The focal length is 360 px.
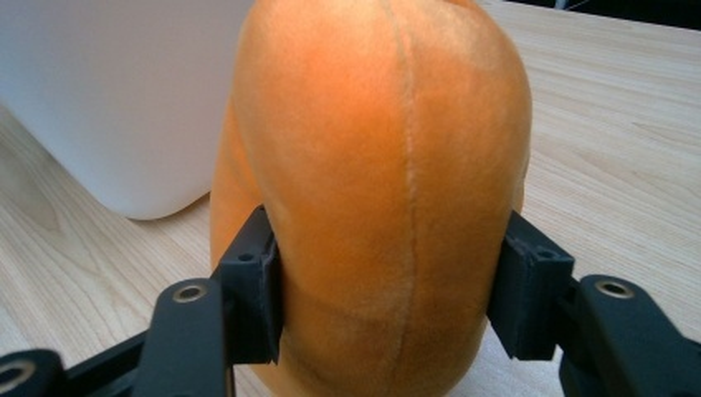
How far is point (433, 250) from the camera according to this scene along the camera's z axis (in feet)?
0.220

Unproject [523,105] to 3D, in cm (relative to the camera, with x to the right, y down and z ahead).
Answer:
(3.3, -1.8, 6.7)

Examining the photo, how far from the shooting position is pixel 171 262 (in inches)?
7.57

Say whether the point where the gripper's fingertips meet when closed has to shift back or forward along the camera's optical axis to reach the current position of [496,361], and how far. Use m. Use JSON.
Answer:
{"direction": "forward", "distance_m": 0.037}

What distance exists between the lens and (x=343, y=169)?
6.2 cm

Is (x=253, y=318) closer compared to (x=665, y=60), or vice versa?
(x=253, y=318)

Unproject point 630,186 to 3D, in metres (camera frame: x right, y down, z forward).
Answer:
(0.167, -0.008, 0.211)

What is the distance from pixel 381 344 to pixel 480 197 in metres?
0.035

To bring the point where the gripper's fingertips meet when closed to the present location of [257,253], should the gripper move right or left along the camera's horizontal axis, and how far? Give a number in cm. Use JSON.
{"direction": "left", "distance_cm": 2.7}

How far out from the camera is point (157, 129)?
171 mm

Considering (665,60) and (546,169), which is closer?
(546,169)

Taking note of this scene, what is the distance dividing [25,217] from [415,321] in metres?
0.261

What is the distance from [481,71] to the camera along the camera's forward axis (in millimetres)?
63

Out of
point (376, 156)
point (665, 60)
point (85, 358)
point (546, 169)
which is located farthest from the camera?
point (665, 60)

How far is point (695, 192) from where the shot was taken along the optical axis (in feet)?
0.672

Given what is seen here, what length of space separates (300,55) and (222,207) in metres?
0.053

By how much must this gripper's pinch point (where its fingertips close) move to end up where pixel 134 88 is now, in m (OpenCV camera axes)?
(-0.102, -0.056, 0.042)

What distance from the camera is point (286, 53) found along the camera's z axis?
0.202 feet

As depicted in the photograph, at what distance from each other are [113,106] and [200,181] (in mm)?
62

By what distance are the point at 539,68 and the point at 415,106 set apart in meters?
0.307

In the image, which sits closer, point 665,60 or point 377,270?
point 377,270

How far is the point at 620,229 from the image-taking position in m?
0.191

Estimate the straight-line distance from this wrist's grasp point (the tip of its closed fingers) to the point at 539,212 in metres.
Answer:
0.133

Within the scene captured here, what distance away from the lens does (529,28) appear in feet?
1.188

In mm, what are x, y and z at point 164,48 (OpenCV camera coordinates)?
(-79, -64, 152)

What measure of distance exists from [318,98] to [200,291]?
0.040 meters

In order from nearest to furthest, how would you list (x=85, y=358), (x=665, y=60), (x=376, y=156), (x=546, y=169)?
(x=376, y=156) < (x=85, y=358) < (x=546, y=169) < (x=665, y=60)
